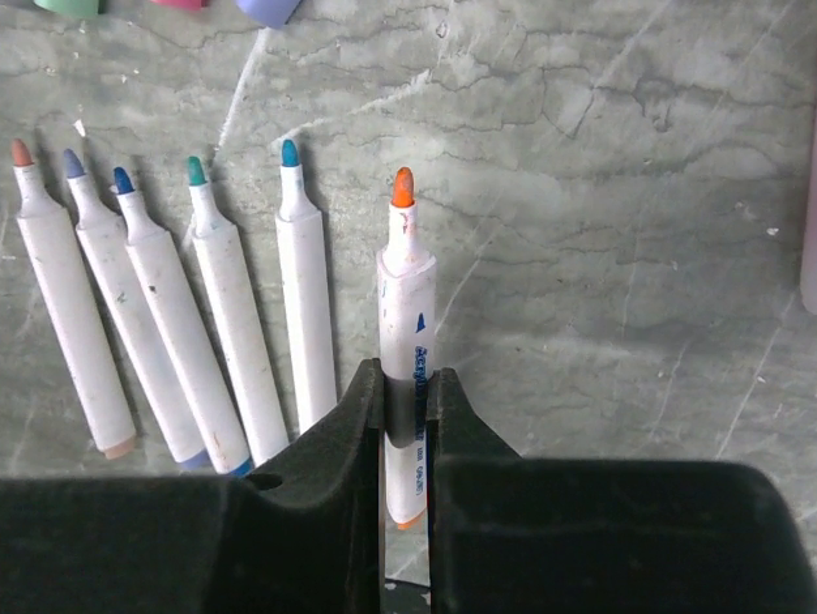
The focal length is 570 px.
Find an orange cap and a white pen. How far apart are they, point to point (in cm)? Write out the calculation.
Orange cap: pixel (403, 195), depth ~ 11.5 cm
White pen: pixel (403, 260), depth ~ 11.9 cm
Difference in the image plane ~ 1.3 cm
Depth difference = 11.9 - 11.5 = 0.4 cm
Distance = sqrt(difference in the image plane**2 + depth difference**2) = sqrt(1.3**2 + 0.4**2) = 1.4 cm
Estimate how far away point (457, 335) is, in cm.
17.0
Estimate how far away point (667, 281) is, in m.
0.154
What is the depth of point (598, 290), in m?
0.158
